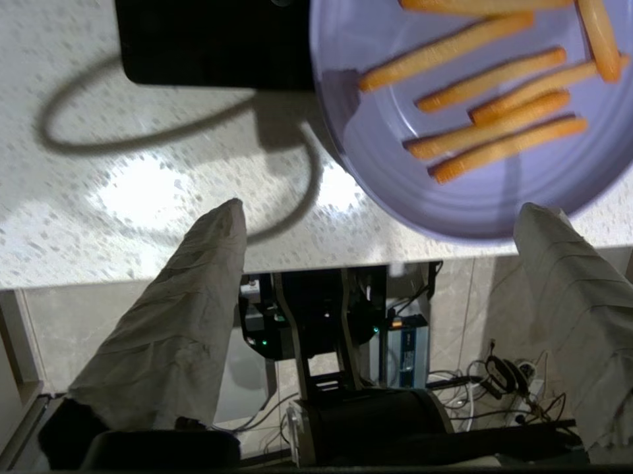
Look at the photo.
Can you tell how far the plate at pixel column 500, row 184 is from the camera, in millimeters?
239 mm
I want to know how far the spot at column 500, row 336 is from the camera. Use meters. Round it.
1.33 m
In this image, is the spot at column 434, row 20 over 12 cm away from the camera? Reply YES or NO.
YES
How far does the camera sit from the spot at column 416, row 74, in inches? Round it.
8 in
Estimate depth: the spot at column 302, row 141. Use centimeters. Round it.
23 cm
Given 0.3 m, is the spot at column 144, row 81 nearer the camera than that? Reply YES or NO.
YES
